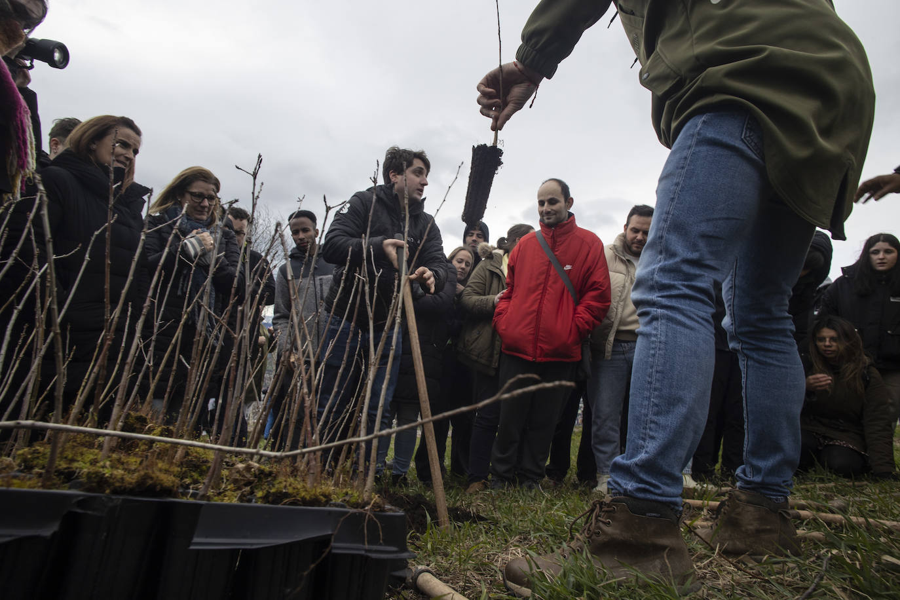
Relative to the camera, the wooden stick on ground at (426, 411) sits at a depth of 2.3 m.
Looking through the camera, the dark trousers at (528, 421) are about 3.3 m away.
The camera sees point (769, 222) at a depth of 1.7 m.
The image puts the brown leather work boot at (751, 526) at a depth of 1.6 m.
